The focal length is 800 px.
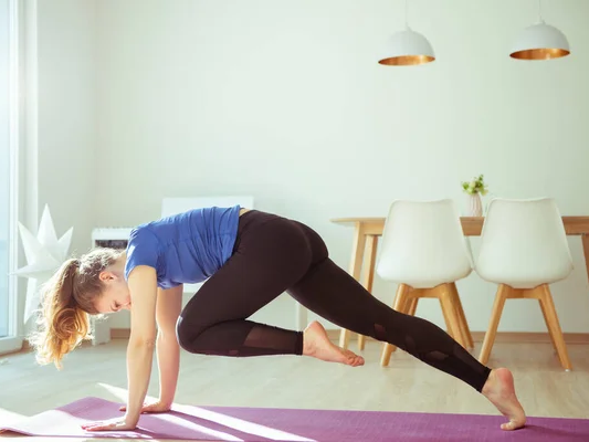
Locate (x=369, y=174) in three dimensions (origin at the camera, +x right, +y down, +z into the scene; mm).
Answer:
(531, -332, 5675)

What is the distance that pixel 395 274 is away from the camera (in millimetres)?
4269

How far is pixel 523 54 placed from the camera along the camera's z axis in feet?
16.5

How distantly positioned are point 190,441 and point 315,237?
0.74 metres

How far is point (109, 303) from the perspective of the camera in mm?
2405

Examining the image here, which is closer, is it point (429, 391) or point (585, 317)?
point (429, 391)

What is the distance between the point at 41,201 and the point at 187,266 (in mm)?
3167

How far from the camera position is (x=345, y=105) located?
574 centimetres

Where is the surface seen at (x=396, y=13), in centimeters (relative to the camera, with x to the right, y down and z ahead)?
(72, -147, 568)

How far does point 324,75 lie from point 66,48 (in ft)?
6.00

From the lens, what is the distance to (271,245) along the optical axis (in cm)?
234

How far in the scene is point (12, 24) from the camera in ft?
16.9

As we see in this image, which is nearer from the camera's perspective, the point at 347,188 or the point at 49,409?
the point at 49,409

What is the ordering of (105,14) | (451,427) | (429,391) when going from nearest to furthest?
1. (451,427)
2. (429,391)
3. (105,14)

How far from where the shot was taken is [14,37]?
17.0 ft

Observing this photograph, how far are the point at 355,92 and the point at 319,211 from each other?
888 millimetres

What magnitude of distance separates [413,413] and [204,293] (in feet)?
3.34

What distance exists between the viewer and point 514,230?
4.16 metres

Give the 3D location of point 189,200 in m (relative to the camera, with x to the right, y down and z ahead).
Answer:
(-0.73, -0.14, 5.59)

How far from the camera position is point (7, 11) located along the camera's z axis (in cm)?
512

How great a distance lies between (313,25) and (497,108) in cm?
144

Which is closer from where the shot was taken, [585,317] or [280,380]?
[280,380]

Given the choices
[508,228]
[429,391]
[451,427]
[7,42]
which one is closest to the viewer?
[451,427]
